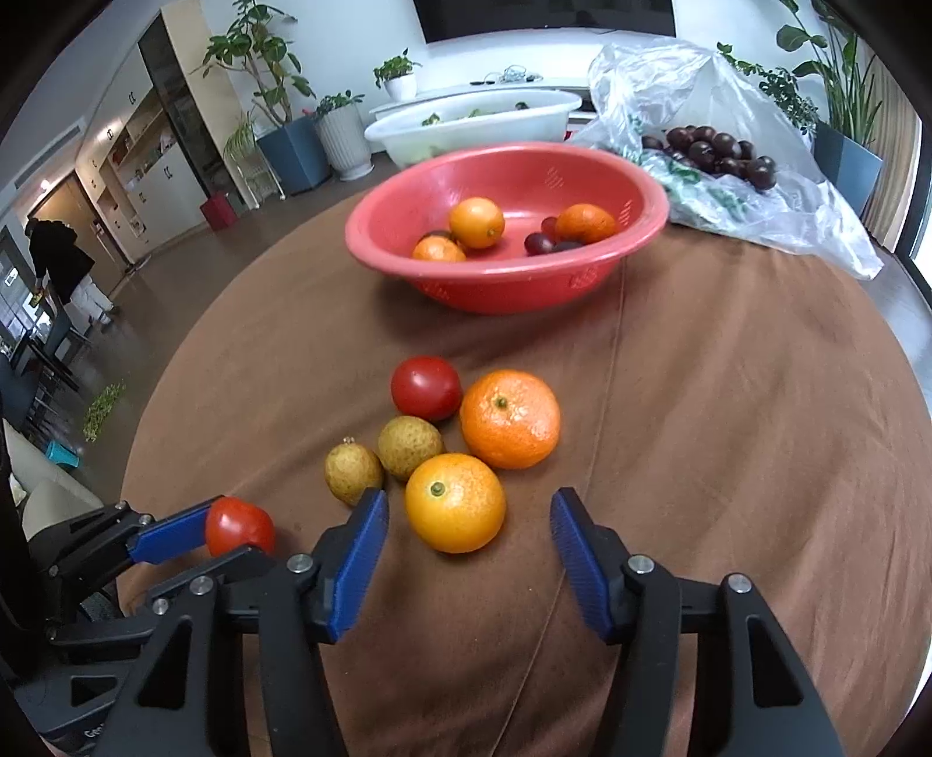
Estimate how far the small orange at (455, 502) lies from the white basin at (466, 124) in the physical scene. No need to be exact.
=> around 0.28 m
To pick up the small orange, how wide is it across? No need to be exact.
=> around 0.03 m
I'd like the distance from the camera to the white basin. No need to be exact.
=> around 0.22 m
